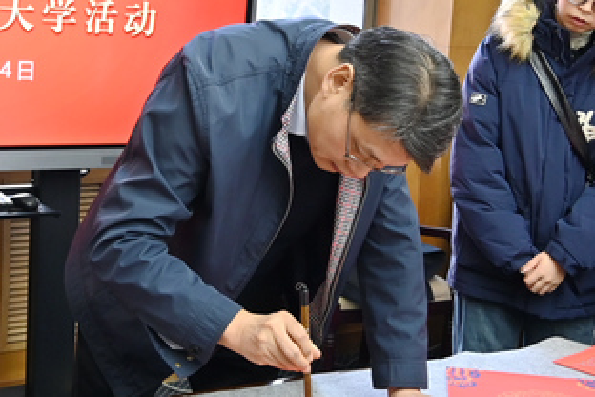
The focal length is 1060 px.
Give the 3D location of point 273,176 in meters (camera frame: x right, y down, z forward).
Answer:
(-0.03, -0.03, 1.53)

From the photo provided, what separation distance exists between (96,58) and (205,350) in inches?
66.0

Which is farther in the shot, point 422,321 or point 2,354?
point 2,354

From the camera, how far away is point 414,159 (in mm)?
1368

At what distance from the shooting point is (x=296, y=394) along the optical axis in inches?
63.3

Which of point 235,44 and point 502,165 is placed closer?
point 235,44

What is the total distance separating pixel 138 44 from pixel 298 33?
1.52 metres

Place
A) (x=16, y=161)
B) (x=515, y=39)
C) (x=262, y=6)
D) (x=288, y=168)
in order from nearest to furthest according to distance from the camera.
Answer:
(x=288, y=168), (x=515, y=39), (x=16, y=161), (x=262, y=6)

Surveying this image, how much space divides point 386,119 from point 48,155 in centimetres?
171

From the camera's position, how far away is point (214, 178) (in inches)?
58.0

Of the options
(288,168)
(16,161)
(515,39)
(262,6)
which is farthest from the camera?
(262,6)

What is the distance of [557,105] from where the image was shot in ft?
7.28

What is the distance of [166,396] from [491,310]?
2.84 feet

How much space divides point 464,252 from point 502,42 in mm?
448

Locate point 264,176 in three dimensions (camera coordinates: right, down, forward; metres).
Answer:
(-0.05, -0.03, 1.52)

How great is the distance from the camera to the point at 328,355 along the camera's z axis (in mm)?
2802

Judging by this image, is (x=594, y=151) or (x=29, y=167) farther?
(x=29, y=167)

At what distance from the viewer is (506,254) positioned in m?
2.14

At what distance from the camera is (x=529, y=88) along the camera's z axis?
7.25ft

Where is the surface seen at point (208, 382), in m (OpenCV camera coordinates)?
(-0.14, 0.30, 1.73)

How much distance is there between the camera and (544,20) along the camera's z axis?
88.2 inches

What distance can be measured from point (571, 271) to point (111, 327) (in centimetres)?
101

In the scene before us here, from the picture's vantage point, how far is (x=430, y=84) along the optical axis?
1.34 m
